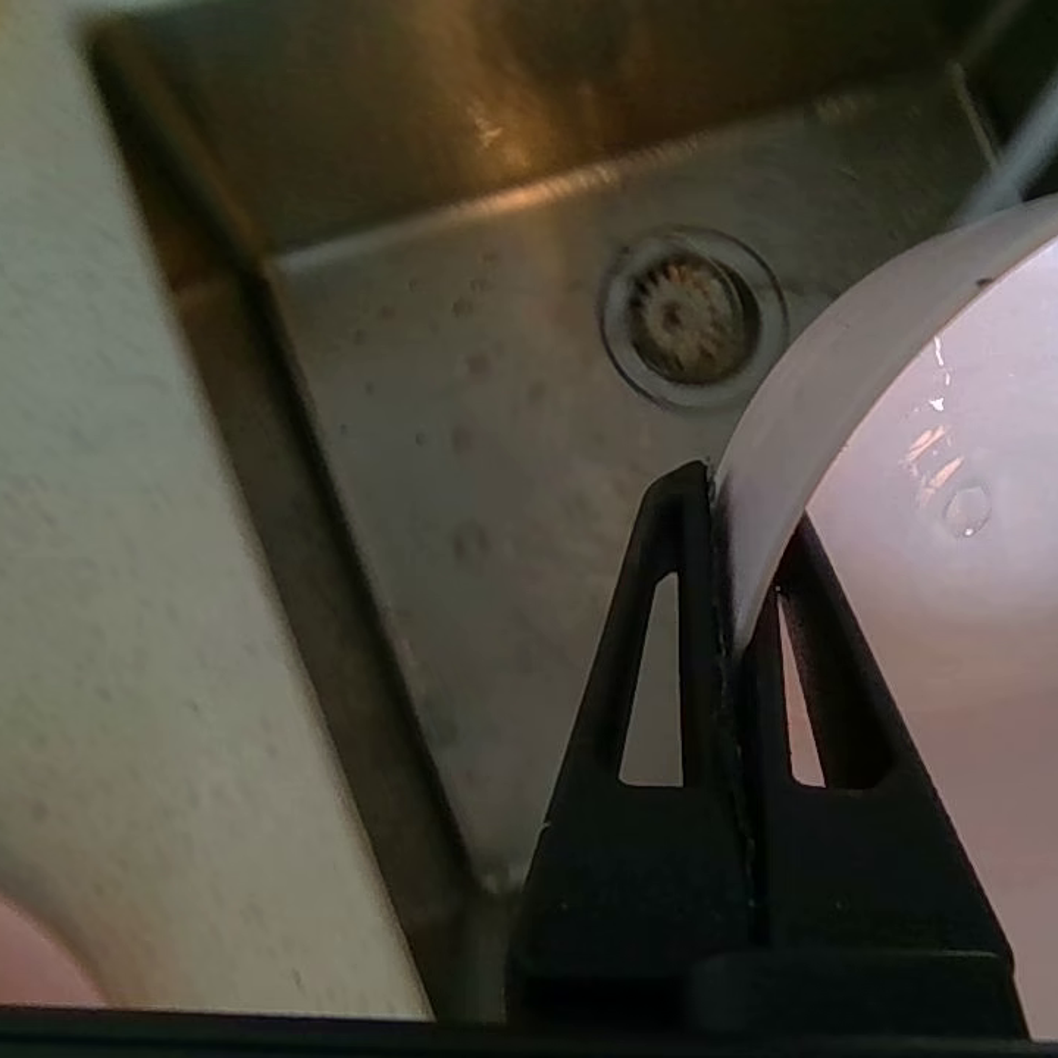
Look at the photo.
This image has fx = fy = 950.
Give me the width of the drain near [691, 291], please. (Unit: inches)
It's about 4.5 in across.
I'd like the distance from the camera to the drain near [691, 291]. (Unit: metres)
I'd estimate 0.581 m.
